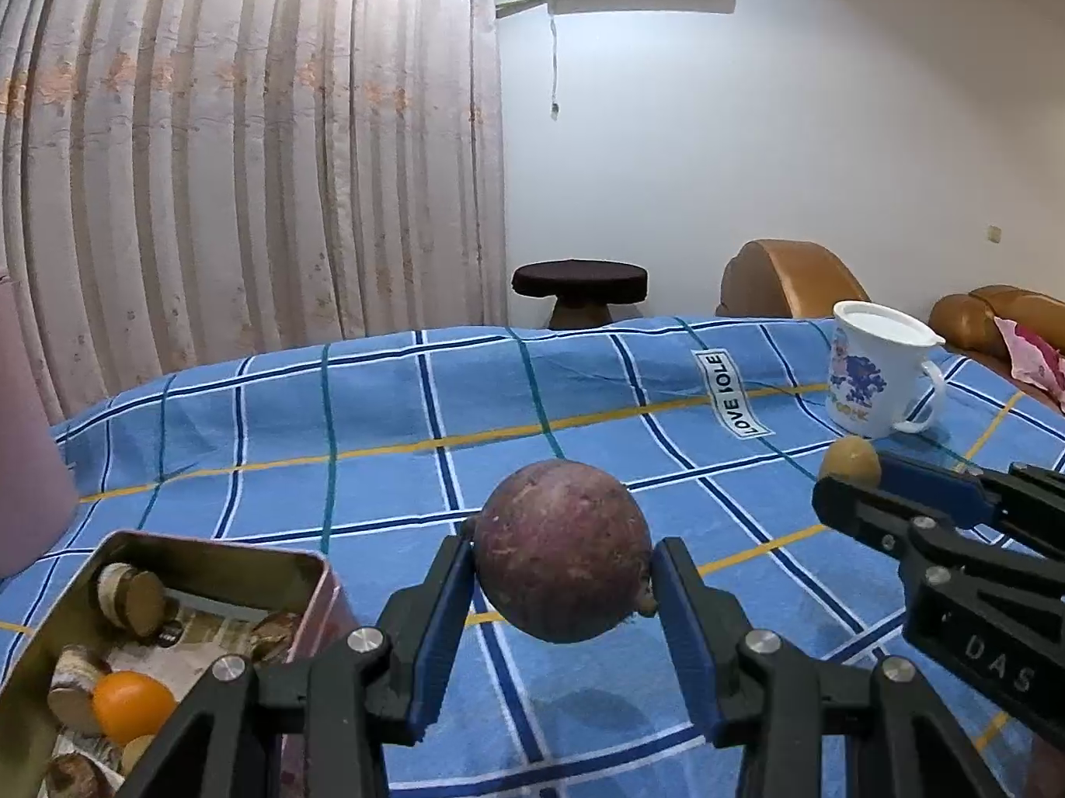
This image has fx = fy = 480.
**Question:** If the image were wrongly displayed as its mirror image, which way would one look from the white printed mug to find the dark red fruit at (x=561, y=537), left or right?
**Answer:** right

**Question:** Which word wrongly describes where the white printed mug is relative to the dark red fruit at (x=561, y=537), right or left?
**Answer:** left

**Question:** Is the arm more likely to bump nearby things while moving the dark red fruit at (x=561, y=537) than while moving the white printed mug?
**Answer:** no

**Question:** Could the robot's hand more easily wrap fully around the dark red fruit at (x=561, y=537) than around the white printed mug?
**Answer:** yes

**Question:** Reading the photo row by row from the top, which of the white printed mug or the dark red fruit at (x=561, y=537) would you reach first?
**Answer:** the white printed mug

**Question:** To make 'the dark red fruit at (x=561, y=537) is ___ the camera than the white printed mug' true, which would you put in the blank, closer to or farther from?
**Answer:** closer to

